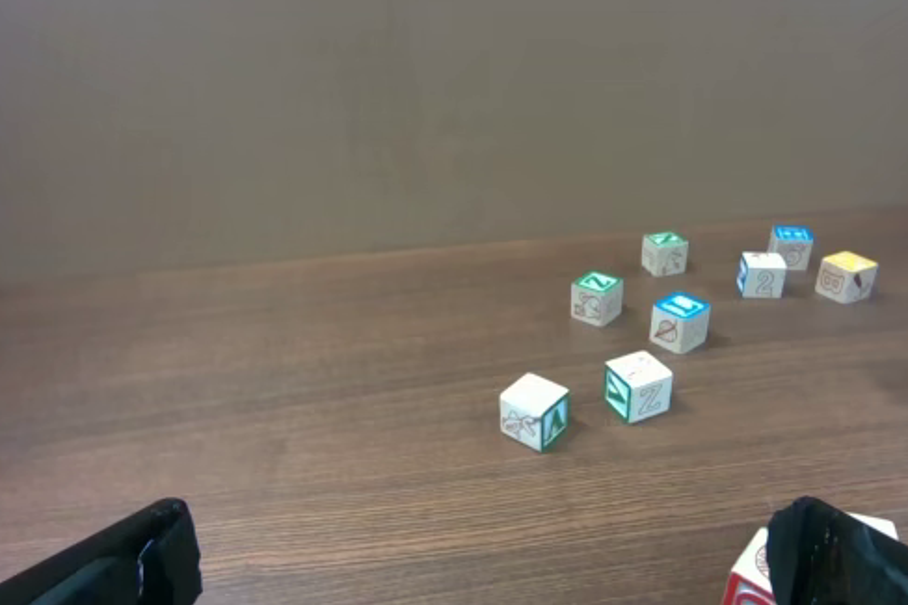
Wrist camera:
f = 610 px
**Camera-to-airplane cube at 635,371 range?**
36.5 cm

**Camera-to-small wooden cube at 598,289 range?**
46.1 cm

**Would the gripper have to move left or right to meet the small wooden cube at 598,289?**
Right

